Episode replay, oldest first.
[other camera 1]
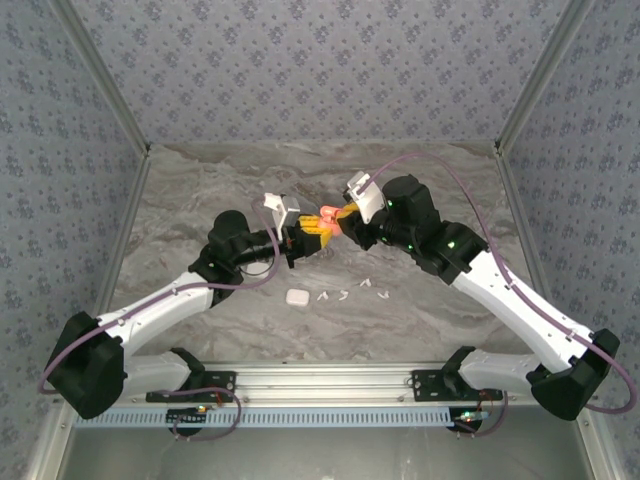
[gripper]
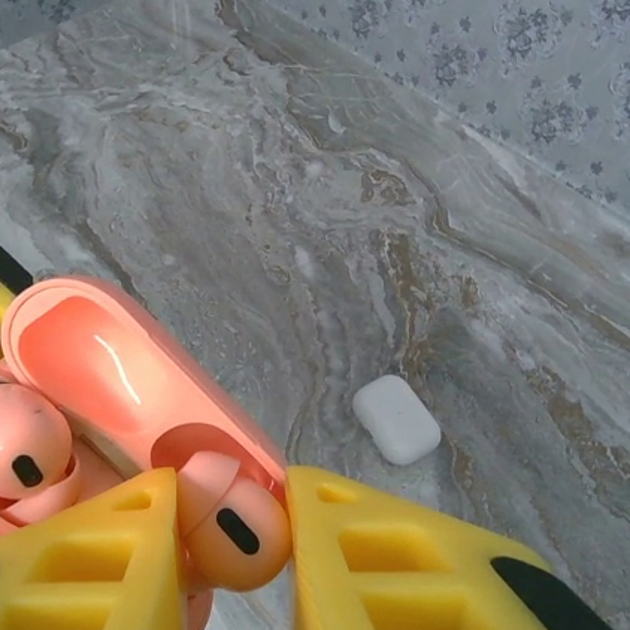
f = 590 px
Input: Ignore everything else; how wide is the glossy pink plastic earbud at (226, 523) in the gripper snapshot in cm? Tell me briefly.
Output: Just about 1.9 centimetres.
